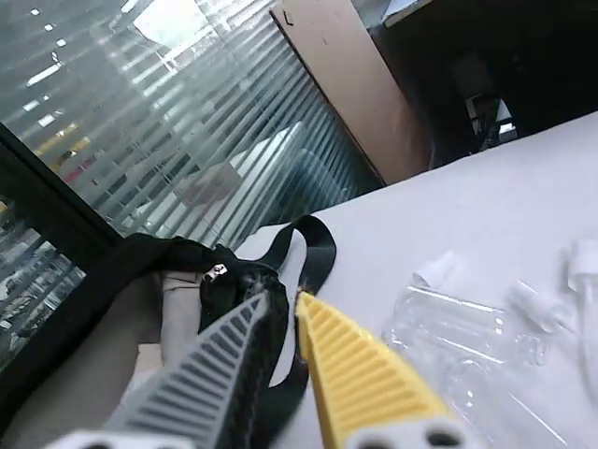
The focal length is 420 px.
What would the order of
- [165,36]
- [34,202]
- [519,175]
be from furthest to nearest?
[165,36], [34,202], [519,175]

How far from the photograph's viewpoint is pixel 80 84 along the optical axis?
36.46 inches

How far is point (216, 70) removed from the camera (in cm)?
122.2

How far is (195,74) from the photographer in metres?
1.17

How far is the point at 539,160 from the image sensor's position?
438mm

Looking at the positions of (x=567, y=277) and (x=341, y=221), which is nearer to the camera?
(x=567, y=277)

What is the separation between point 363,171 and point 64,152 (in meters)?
1.06

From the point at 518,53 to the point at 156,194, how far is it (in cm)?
78.3

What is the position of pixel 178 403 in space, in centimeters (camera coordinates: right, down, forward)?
(-2.5, 3.6, 8.6)

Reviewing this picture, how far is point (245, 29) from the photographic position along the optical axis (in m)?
1.33

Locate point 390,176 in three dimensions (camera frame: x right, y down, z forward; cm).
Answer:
(36.3, -20.2, 168.3)

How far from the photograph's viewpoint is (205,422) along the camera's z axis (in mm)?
83

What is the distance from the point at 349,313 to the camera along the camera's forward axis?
43.0 centimetres

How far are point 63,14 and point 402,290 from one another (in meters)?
0.96

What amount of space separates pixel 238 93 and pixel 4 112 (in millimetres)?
625

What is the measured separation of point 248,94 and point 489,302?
1.10 metres

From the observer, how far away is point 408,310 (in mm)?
384

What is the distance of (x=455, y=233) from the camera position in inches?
16.75

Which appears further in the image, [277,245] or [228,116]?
[228,116]

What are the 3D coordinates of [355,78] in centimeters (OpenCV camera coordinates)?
(21.4, -56.6, 160.7)

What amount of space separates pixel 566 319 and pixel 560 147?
0.730 feet

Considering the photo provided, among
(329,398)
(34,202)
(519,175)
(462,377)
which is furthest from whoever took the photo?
(34,202)

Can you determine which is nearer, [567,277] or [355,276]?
[567,277]
